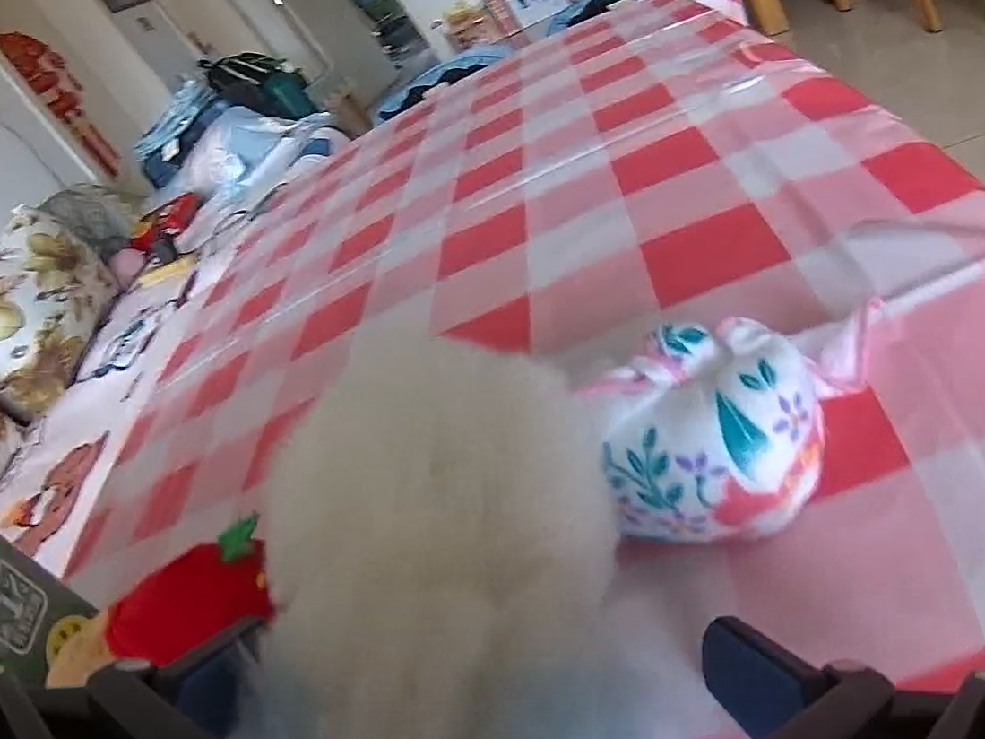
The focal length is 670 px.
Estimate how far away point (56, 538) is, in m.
0.691
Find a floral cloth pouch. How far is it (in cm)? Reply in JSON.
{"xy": [711, 450], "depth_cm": 13.0}
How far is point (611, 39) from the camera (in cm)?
50.7
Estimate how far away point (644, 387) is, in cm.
14.5
